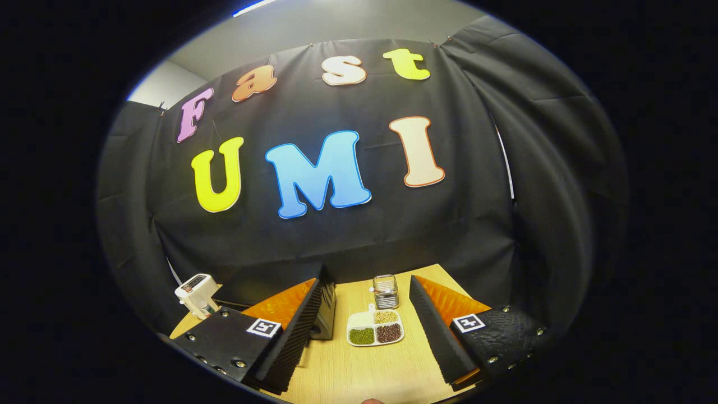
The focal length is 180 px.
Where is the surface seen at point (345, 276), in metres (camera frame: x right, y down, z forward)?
(-0.056, 0.313, 0.656)

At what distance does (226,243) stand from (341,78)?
0.899 m

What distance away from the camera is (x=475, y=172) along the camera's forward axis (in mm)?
591

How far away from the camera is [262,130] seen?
0.553m

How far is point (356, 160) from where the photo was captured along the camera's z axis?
1.944ft

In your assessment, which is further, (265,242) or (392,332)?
(265,242)

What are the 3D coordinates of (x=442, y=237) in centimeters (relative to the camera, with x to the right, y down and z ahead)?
(33.2, 14.4, 65.9)

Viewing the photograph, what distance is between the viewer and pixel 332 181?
59.5cm

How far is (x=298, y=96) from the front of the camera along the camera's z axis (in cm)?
54.8

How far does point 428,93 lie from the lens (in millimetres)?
571

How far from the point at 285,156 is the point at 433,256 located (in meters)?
0.719

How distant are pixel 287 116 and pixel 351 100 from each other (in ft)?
0.817

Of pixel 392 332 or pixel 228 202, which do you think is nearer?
pixel 392 332

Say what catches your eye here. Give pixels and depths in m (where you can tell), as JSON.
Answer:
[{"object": "oven", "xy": [326, 316], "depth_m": 0.380}, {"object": "small glass jar", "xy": [386, 291]}]

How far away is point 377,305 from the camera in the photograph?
0.484m

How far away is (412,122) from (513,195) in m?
0.537

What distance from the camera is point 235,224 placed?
1.906ft
